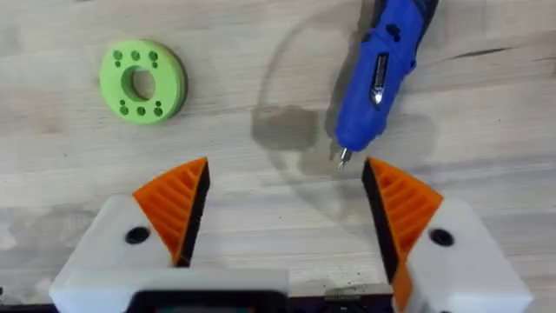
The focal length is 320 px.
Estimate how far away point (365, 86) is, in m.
0.29
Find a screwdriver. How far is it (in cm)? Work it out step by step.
Location: (402, 17)
Edges: (354, 72), (399, 88)
Apparent span = √((399 − 354)² + (88 − 72)²) = 48 px
Physical span ≈ 4.4 cm
Distance = focal length × physical span / apparent span = 320 × 4.4 / 48 = 29.3 cm
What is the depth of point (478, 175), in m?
0.34
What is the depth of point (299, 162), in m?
0.36
